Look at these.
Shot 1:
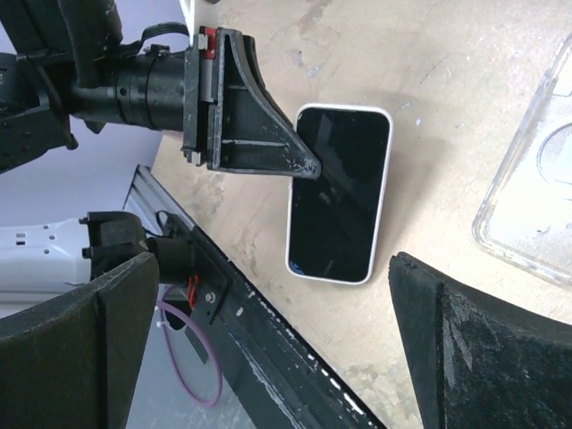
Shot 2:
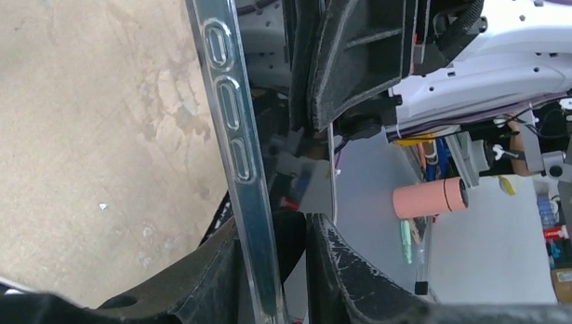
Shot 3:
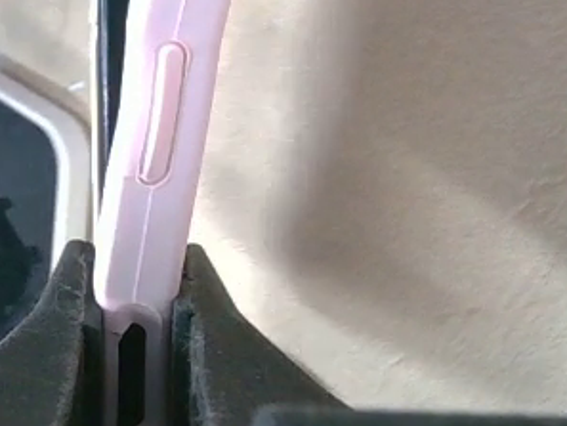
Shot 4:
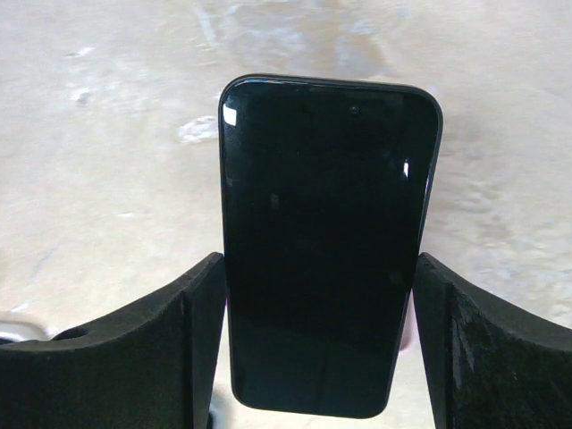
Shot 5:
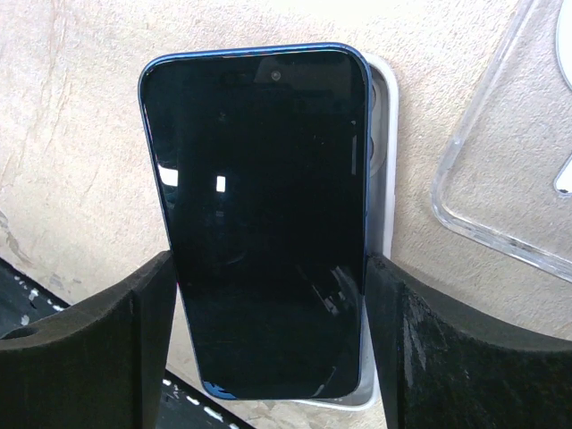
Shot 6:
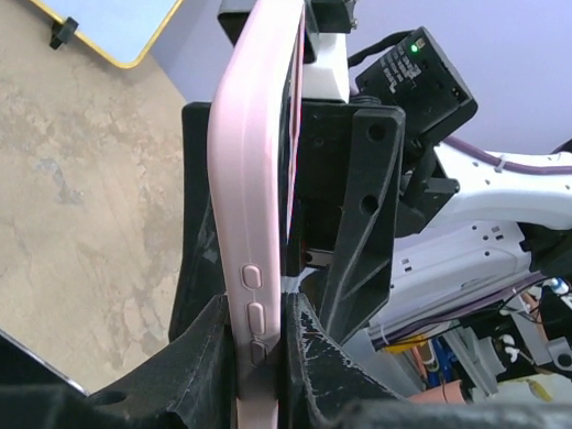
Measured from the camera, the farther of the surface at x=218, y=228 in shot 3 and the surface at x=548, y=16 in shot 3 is the surface at x=218, y=228 in shot 3.
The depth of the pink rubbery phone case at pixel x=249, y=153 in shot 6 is 3 inches.
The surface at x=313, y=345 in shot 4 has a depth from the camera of 6 inches.
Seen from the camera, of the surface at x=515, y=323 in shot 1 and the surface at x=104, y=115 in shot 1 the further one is the surface at x=104, y=115 in shot 1.
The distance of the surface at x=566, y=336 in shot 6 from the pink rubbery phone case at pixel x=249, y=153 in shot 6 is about 39 inches.
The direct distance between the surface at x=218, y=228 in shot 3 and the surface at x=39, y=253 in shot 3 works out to 3 inches.
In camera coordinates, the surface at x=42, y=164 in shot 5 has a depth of 8 inches.
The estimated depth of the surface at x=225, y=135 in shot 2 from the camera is 4 inches.
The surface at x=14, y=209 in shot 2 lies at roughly 10 inches from the camera.
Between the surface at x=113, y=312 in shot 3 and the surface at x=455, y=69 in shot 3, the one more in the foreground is the surface at x=113, y=312 in shot 3.
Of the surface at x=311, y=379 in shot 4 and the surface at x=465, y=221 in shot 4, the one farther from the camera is the surface at x=465, y=221 in shot 4.
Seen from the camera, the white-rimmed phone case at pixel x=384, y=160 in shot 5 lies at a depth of 6 inches.
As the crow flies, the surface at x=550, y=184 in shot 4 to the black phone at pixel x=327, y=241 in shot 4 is 7 inches.
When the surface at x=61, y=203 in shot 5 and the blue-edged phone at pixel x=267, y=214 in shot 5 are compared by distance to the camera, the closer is the blue-edged phone at pixel x=267, y=214 in shot 5.
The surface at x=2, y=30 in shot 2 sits 11 inches from the camera.
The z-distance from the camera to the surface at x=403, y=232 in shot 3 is 7 inches.
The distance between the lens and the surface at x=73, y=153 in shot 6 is 20 inches.
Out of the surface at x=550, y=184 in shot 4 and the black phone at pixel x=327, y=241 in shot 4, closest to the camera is the black phone at pixel x=327, y=241 in shot 4.
